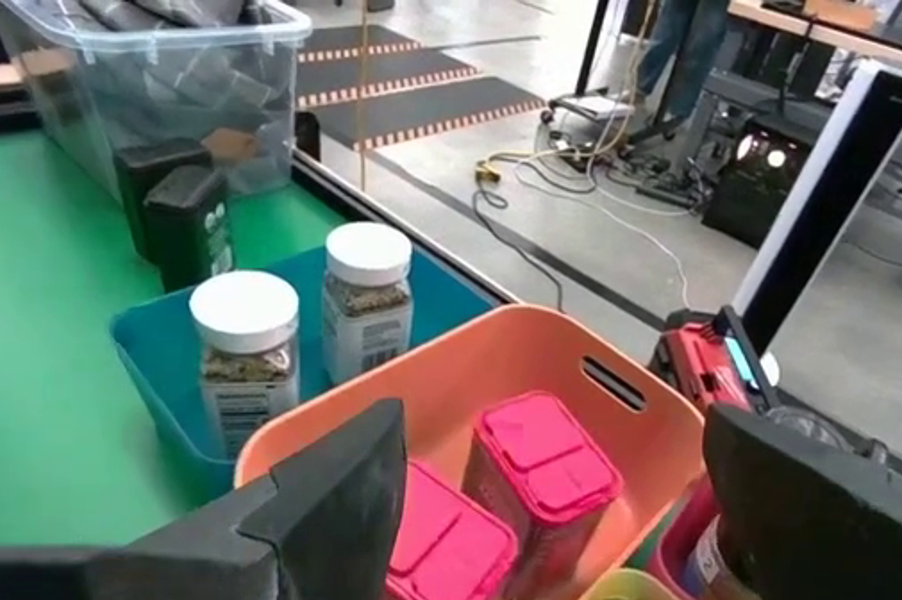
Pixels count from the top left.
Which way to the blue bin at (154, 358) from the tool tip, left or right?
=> left
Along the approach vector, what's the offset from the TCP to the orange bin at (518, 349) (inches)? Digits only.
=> 9.2
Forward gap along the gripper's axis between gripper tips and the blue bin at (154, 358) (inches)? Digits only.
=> 7.8
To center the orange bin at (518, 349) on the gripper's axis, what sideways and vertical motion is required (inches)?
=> left 0.2 and down 3.3
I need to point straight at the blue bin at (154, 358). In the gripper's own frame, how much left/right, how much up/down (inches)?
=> left 8.3 and down 3.0
